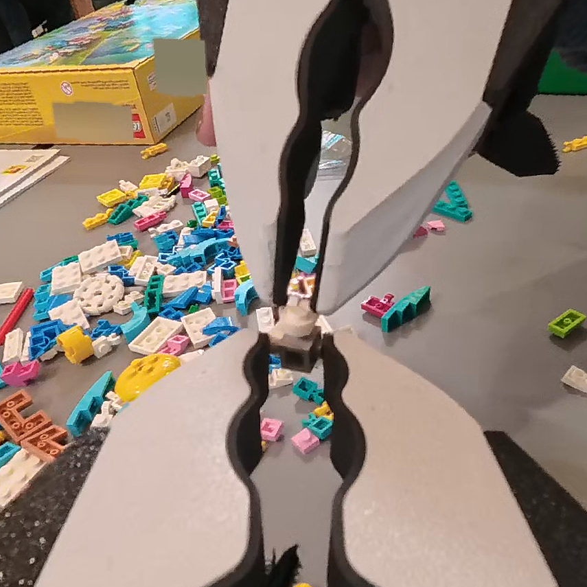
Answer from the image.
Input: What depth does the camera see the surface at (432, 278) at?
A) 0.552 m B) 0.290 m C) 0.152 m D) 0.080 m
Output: B
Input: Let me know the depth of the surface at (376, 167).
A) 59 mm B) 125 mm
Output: B
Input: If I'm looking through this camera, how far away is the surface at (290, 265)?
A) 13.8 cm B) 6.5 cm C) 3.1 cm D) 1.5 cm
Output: A
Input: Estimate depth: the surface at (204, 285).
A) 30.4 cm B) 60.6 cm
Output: A
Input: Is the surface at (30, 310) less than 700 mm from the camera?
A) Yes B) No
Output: A
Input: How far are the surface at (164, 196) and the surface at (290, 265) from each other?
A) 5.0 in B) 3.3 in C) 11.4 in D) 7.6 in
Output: C
